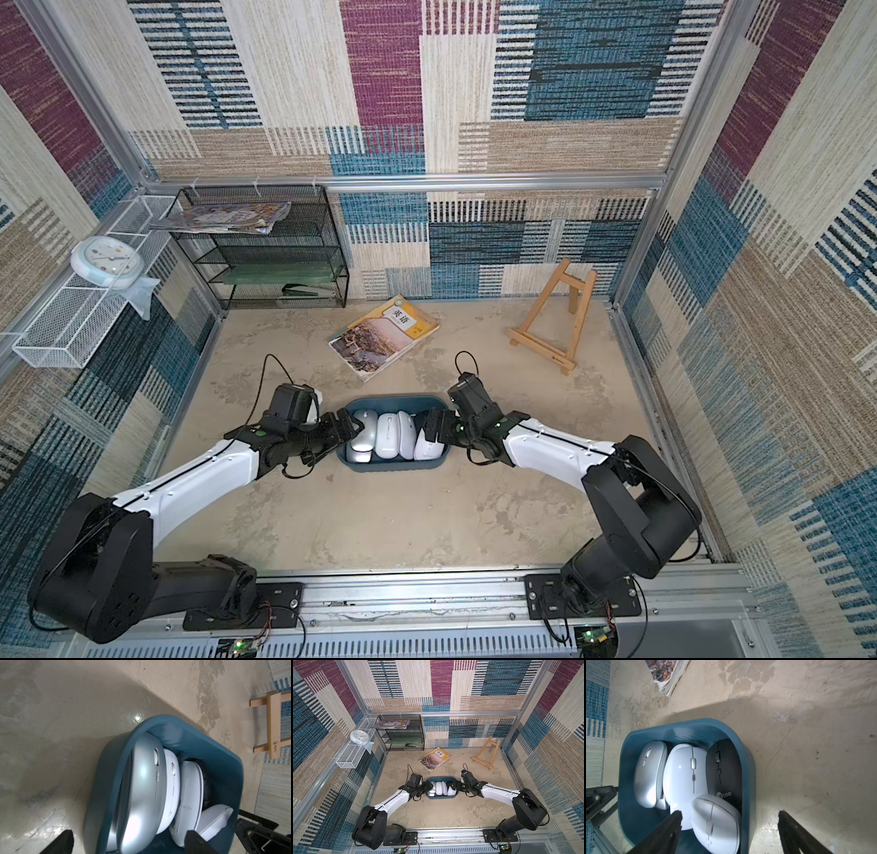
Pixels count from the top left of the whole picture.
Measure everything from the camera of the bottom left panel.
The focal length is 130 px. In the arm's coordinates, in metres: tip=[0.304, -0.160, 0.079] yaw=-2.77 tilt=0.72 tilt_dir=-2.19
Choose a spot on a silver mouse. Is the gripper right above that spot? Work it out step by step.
Silver mouse: pixel (142, 794)
Where the gripper would land: (121, 827)
Gap right in the image: about 0.019 m
Gap up in the image: about 0.023 m
Image right, in the arm's axes = (cos(yaw), sin(yaw)) = (cos(-2.77), sin(-2.77)) = (-0.932, -0.363)
Image up, in the arm's axes = (-sin(yaw), cos(yaw)) = (0.363, -0.932)
Move = gap right * image right + gap up * image up = 0.019 * (-0.932, -0.363) + 0.023 * (0.363, -0.932) = (-0.009, -0.028) m
Target = tip + move = (0.304, -0.160) + (-0.009, -0.028) = (0.295, -0.188) m
Distance to move = sqrt((-0.009)^2 + (-0.028)^2) = 0.029 m
Lined up (within 0.02 m)? 0.029 >= 0.02, so no
